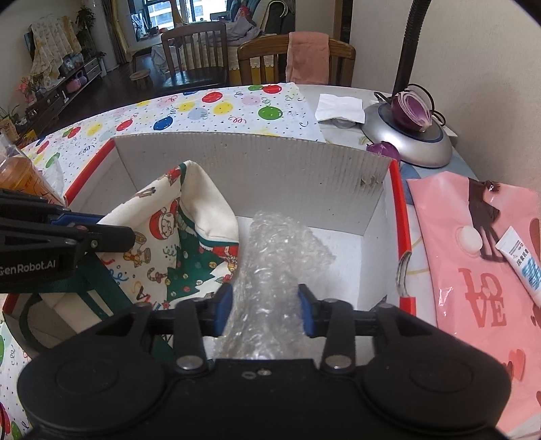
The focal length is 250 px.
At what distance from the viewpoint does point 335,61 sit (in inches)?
31.36

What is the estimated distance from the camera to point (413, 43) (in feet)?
0.884

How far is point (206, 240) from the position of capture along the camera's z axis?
0.758 ft

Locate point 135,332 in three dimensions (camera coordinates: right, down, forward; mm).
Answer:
(-41, 32, 67)

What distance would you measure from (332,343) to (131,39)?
5.394 m

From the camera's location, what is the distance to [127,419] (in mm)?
33

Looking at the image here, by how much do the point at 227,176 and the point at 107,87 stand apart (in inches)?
156.29

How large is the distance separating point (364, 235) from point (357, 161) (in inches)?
3.54

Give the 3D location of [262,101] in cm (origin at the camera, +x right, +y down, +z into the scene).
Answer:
(-0.7, -25.2, 44.9)

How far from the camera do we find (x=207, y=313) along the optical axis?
9.0cm

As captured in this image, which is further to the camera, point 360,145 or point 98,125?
point 98,125

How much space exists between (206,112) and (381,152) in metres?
0.322

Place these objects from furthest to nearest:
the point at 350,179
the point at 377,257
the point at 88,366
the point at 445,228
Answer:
the point at 445,228 > the point at 350,179 > the point at 377,257 > the point at 88,366

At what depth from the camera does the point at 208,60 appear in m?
1.416

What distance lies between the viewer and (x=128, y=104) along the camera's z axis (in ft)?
7.275

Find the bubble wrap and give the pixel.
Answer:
[277,257]

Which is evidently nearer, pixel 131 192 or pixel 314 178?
pixel 314 178

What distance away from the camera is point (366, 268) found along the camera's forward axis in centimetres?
21.9
